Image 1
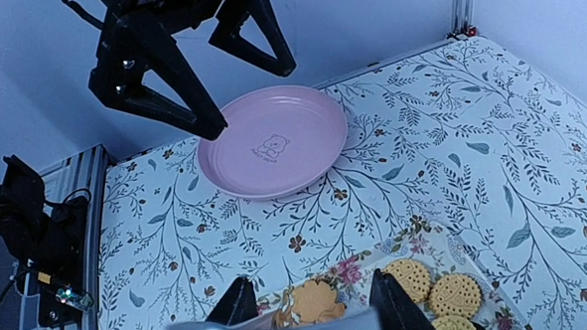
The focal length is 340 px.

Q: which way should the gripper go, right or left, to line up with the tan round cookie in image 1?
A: Right
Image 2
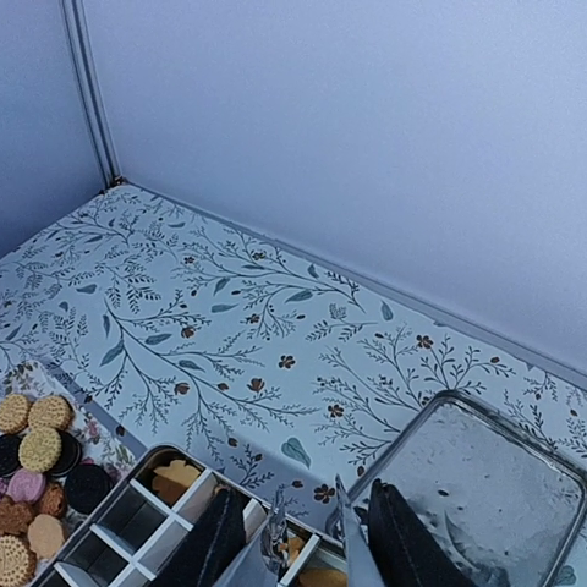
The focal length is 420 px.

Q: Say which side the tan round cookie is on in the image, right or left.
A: Left
